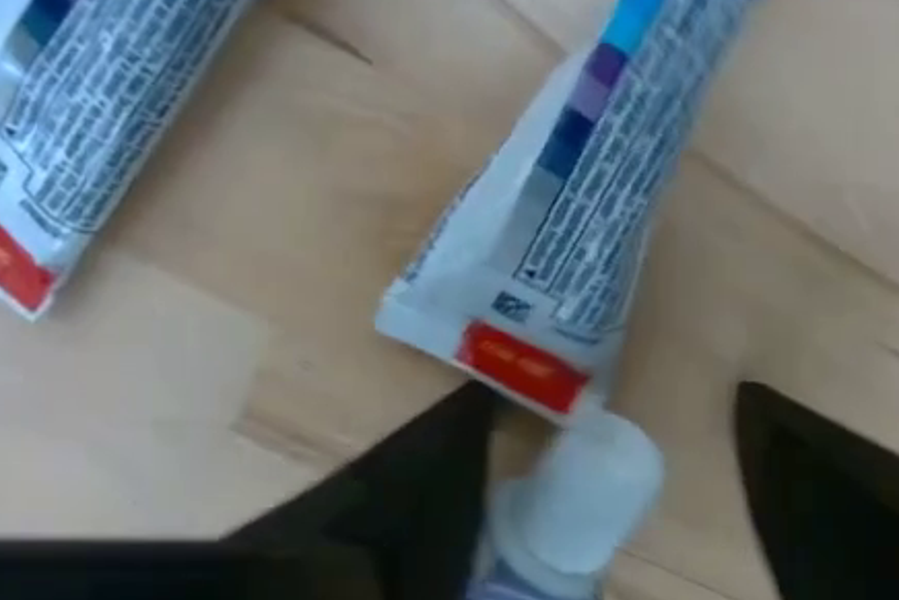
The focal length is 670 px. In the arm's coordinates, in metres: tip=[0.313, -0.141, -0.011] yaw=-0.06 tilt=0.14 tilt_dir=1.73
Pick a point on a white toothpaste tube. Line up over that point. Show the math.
White toothpaste tube: at (42, 91)
Spot straight below the gripper: (614, 408)
Error right in the image ~ -0.077 m
Error up in the image ~ 0.049 m
Image right, in the arm's axes = (cos(yaw), sin(yaw)) = (cos(-0.06), sin(-0.06)) = (0.998, -0.060)
Image up, in the arm's axes = (-sin(yaw), cos(yaw)) = (0.060, 0.998)
Move = error right * image right + error up * image up = -0.077 * (0.998, -0.060) + 0.049 * (0.060, 0.998) = (-0.074, 0.054) m
Target = tip + move = (0.313, -0.141) + (-0.074, 0.054) = (0.239, -0.087) m
Distance to move = sqrt((-0.074)**2 + 0.054**2) = 0.092 m
Lined up to begin with (within 0.02 m)? 0.092 >= 0.02, so no
